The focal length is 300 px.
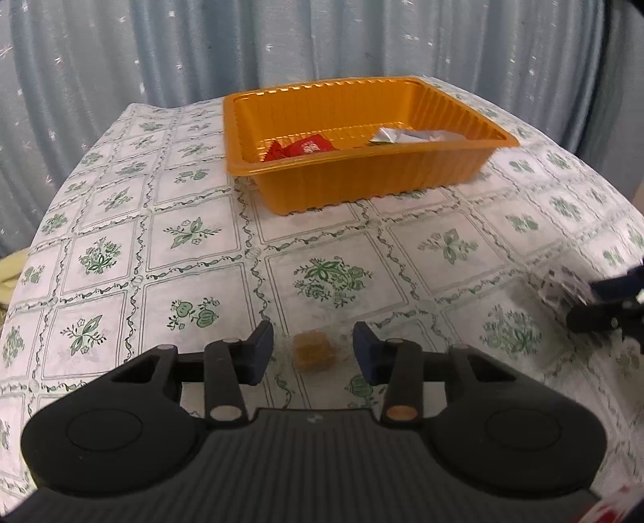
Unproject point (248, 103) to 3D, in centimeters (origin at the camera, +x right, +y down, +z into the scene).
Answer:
(-8.0, -18.6, 33.2)

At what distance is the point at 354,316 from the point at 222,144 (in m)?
0.302

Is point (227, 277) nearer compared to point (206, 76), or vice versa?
point (227, 277)

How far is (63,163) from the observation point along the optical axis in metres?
0.529

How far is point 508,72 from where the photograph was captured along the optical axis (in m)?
0.663

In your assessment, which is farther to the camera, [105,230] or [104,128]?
[104,128]

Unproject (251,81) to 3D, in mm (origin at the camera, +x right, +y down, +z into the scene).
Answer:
(-144, -398, 602)

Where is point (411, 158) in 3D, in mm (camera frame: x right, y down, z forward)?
(80, -78, 229)

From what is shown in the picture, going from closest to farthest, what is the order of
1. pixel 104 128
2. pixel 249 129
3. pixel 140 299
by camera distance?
pixel 140 299 < pixel 249 129 < pixel 104 128

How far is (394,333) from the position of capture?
17.9cm

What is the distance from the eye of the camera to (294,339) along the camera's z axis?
17.2 centimetres

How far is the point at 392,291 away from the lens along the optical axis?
20.2cm

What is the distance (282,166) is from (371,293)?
0.343 ft

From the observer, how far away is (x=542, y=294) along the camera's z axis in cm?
15.9

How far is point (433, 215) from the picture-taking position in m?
0.255

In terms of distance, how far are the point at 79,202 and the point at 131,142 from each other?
6.39 inches

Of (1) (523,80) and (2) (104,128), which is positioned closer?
(2) (104,128)

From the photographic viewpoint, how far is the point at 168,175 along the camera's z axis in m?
0.316

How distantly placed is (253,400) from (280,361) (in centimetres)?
2.9

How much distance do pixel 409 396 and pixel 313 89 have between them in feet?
1.215

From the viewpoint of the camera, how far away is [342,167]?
0.728 ft

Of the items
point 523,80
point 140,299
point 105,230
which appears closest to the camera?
point 140,299

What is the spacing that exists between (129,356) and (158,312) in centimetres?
4.0
